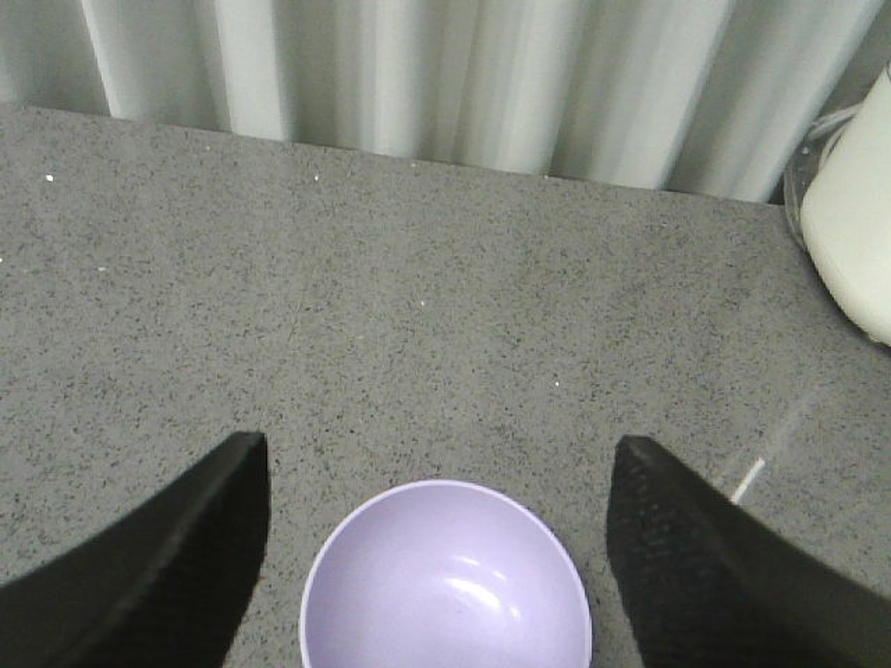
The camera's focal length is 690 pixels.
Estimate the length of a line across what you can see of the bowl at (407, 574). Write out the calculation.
Physical size ≈ 12.6 cm
Edge pixels: (309, 574), (577, 574)
Size in pixels = 577 − 309 = 268 px
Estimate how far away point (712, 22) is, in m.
0.564
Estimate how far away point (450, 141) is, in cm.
68.5
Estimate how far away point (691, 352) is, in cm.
52.6
